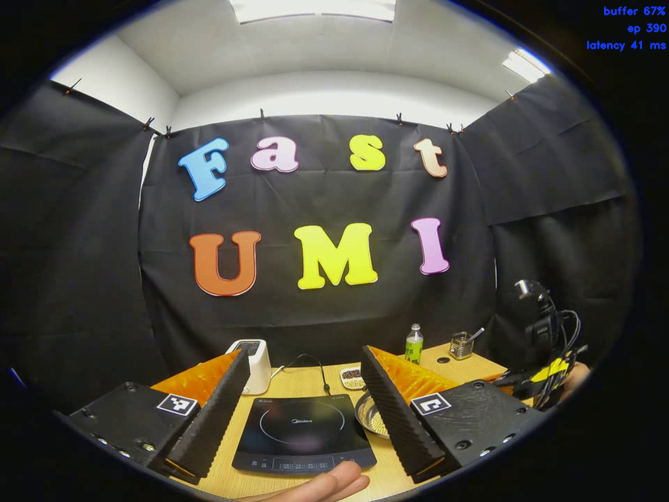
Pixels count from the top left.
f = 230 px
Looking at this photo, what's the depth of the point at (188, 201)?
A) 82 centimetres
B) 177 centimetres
A) 82 centimetres
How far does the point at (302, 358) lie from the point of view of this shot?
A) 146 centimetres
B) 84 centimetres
B) 84 centimetres
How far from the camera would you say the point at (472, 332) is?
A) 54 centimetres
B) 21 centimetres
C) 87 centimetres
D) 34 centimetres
C) 87 centimetres
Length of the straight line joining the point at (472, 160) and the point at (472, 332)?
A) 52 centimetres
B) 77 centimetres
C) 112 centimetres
C) 112 centimetres
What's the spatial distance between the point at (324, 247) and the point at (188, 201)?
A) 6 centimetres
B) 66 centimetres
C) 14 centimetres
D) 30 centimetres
B) 66 centimetres
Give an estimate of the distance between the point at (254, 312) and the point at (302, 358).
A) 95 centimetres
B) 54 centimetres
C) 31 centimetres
C) 31 centimetres
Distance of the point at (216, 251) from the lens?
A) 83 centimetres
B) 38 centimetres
A) 83 centimetres
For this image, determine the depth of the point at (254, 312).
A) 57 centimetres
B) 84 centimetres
B) 84 centimetres
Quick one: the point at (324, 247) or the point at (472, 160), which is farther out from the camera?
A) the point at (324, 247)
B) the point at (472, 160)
B) the point at (472, 160)
